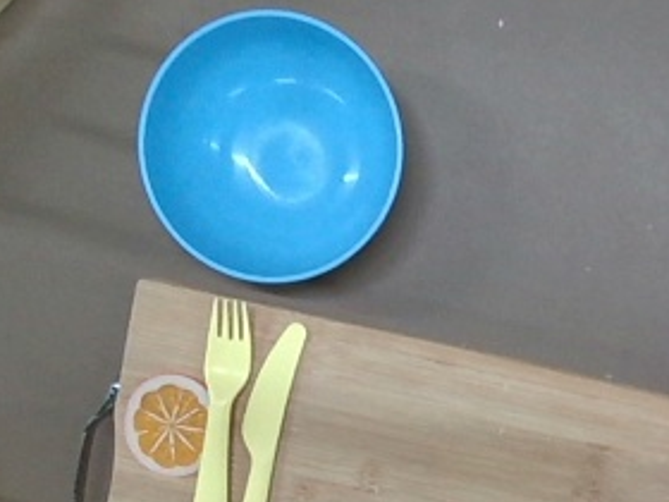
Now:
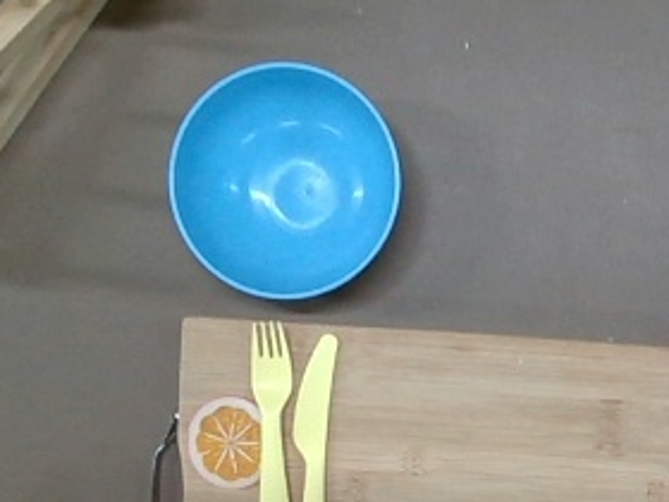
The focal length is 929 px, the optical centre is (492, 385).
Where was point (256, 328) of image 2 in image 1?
[218, 304]
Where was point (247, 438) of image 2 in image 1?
[191, 423]
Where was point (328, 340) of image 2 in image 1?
[296, 330]
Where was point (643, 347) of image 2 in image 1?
[643, 392]
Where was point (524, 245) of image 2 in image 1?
[530, 257]
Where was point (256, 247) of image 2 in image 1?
[230, 214]
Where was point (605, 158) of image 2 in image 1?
[635, 176]
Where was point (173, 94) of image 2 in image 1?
[162, 24]
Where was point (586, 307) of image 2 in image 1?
[587, 337]
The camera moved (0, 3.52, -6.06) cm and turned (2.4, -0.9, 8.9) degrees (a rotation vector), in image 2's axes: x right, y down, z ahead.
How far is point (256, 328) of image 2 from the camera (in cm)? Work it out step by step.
Match in image 1: (218, 304)
Lens distortion: small
Corrected for the turn = (218, 304) rotated by (-2.4, 0.9, -8.9) degrees = (228, 385)
Disparity in y = 385 - 328 = 57 px
Pixels from centre = 385 - 385 = 0 px
Depth = (focal length * move down - pixels from centre * move ahead) / disparity = (929 * 3.52 - 0 * (-6.06)) / 57 = (3270.08 - 0) / 57 = 3270.08 / 57 = 57.4 cm
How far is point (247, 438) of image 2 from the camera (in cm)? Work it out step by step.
Match in image 1: (191, 423)
Lens distortion: small
Corrected for the turn = (191, 423) rotated by (-2.4, 0.9, -8.9) degrees = (218, 507)
Disparity in y = 507 - 438 = 69 px
Pixels from centre = 507 - 385 = 122 px
Depth = (focal length * move down - pixels from centre * move ahead) / disparity = (929 * 3.52 - 122 * (-6.06)) / 69 = (3270.08 - (-739.32)) / 69 = 4009.4 / 69 = 58.1 cm
